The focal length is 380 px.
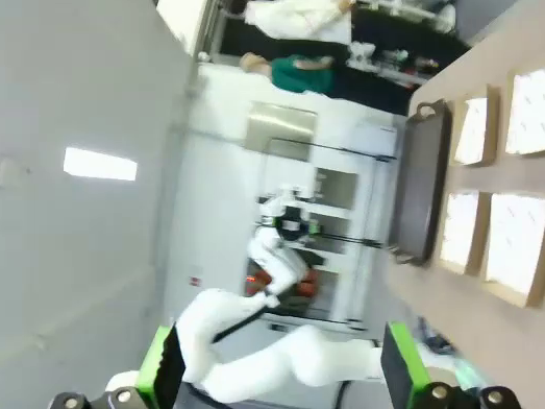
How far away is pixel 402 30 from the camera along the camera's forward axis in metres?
2.323

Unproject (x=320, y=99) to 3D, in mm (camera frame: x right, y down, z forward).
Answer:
(595, -1309, 4570)

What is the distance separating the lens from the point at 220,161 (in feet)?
15.170

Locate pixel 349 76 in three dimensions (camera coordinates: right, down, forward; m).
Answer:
(0.637, -1.065, 2.979)

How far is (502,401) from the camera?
0.256 ft

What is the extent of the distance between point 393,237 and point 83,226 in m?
2.405

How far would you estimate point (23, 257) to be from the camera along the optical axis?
1.939 meters

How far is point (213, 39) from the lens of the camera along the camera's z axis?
4685mm

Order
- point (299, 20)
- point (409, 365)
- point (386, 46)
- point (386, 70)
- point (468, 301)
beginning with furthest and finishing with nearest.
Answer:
point (386, 70)
point (386, 46)
point (299, 20)
point (468, 301)
point (409, 365)

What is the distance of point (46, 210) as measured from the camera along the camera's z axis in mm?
2143

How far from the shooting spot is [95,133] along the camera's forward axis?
103.63 inches

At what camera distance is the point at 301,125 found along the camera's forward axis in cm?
457.9

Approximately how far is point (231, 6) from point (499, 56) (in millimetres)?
2268

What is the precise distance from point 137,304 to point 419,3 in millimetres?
4215

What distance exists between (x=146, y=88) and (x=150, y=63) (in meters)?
0.259

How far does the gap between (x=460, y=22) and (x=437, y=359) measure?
283.3cm

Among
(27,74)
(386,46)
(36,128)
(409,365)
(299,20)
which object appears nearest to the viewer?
(409,365)

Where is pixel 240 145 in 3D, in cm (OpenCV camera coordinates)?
(-39.7, -72.8, 461.6)

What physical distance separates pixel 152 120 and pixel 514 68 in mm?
3654

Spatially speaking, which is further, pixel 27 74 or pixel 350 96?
pixel 350 96

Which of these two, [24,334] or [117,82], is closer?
[24,334]

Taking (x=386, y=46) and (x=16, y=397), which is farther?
(x=386, y=46)

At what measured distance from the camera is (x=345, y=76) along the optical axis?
2.975m
